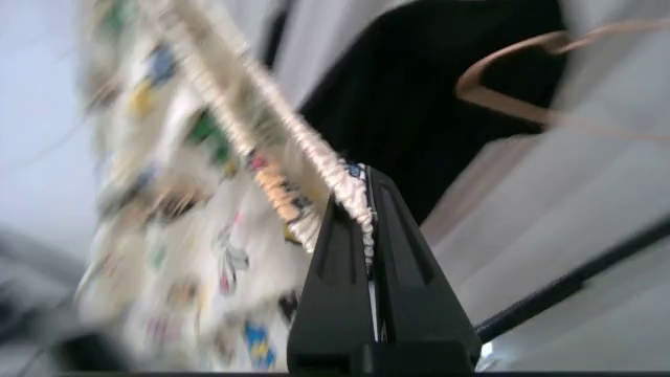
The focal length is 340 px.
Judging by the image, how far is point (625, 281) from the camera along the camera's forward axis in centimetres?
76.0

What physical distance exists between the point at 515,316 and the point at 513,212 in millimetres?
405

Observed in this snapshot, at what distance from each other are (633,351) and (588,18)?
764mm

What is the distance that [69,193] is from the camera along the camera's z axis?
1002mm

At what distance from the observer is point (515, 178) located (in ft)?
2.852

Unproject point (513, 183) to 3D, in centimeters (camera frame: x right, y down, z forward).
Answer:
(47.5, -1.1, 87.6)

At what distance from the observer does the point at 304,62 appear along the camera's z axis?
3.991ft

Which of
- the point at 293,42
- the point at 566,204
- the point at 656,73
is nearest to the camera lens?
the point at 656,73

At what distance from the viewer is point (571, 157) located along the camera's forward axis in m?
0.772

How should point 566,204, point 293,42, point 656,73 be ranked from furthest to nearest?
point 293,42, point 566,204, point 656,73

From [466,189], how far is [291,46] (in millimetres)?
789

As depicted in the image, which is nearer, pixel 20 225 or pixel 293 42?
pixel 20 225

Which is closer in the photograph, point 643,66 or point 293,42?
point 643,66

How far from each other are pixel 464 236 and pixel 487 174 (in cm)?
20.3

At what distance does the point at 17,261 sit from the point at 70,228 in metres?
0.135

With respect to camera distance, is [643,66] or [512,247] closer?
[643,66]

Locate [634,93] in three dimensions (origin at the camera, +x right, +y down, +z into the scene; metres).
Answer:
(0.607, -0.189, 0.664)

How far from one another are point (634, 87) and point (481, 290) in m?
0.637

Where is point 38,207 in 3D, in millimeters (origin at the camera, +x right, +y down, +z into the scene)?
(-833, 56, 945)

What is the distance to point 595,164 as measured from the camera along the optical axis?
743mm

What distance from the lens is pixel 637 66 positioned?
2.127 feet

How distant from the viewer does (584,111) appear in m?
0.732

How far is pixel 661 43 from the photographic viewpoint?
614 millimetres
